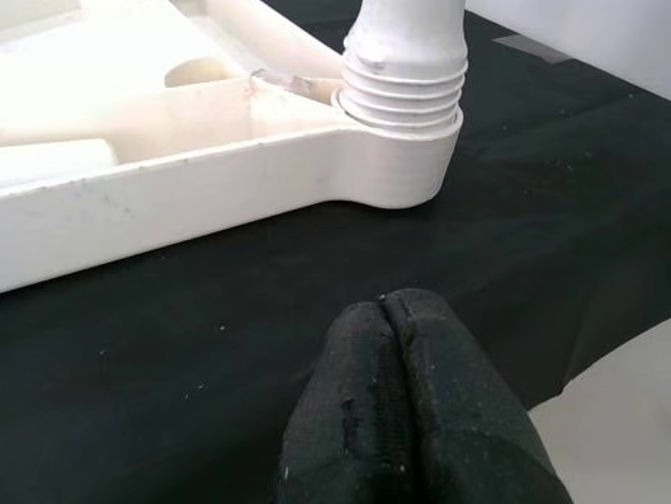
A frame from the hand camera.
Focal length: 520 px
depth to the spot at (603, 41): 0.399 meters
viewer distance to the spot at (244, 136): 0.250 meters
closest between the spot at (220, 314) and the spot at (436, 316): the spot at (436, 316)
